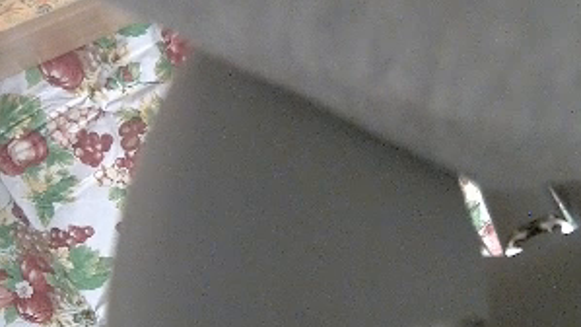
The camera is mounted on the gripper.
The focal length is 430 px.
The distance between the lens and the spot at (x=65, y=252) is 83.0 cm.
From the viewpoint of this photo, the spot at (x=6, y=152) is 80.7 cm away.
Taking depth into account, the spot at (x=6, y=152) and the spot at (x=20, y=108) are 7.7 cm apart.
Along the camera's viewing axis, the spot at (x=20, y=108) is 78.6 cm out.
The spot at (x=20, y=146) lies at roughly 80.2 cm from the camera.
The spot at (x=173, y=59) appears at a camera distance of 73.7 cm.
The camera is separated from the spot at (x=88, y=49) by 75.8 cm.
